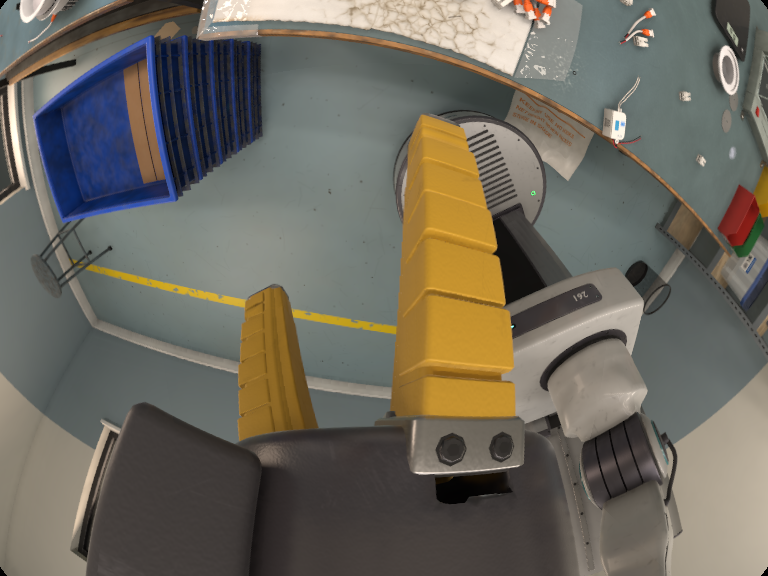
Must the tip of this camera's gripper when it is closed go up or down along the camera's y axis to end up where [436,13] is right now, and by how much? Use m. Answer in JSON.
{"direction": "up", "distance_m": 0.327}

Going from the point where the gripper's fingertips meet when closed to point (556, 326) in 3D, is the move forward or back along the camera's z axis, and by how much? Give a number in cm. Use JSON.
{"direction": "forward", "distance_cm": 15.7}

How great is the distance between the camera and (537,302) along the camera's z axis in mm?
336

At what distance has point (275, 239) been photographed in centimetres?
131.4

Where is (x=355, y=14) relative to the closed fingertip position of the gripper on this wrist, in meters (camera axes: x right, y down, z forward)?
(-0.036, -0.324, 0.093)

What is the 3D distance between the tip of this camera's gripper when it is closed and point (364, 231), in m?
1.188

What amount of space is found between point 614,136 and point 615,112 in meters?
0.040

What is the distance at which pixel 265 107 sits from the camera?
0.909m

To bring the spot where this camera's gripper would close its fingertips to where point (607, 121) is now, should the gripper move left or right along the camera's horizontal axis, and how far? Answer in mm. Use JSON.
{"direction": "right", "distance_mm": 347}

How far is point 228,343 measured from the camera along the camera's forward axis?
1851 millimetres

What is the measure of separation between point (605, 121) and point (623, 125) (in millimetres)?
32

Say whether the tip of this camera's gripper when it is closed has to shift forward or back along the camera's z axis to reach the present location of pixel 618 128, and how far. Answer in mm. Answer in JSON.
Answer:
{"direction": "forward", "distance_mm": 146}

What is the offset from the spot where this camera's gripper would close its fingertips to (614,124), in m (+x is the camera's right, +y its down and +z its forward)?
(0.351, -0.240, 0.144)

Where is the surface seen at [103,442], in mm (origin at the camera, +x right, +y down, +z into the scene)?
(-2049, 1129, 1135)

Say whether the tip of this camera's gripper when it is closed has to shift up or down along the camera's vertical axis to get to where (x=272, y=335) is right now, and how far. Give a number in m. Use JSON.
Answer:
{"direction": "down", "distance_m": 0.030}

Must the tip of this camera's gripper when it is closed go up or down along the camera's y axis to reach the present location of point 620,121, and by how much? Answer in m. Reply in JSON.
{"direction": "up", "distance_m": 0.247}

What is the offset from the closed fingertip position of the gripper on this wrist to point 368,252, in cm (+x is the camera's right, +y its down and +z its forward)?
(-7.6, -16.2, 123.3)

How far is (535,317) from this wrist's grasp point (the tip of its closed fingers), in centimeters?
26.6

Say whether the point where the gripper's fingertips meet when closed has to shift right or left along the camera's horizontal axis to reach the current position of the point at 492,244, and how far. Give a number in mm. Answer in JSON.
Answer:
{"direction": "right", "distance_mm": 22}

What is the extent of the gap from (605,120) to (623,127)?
32mm
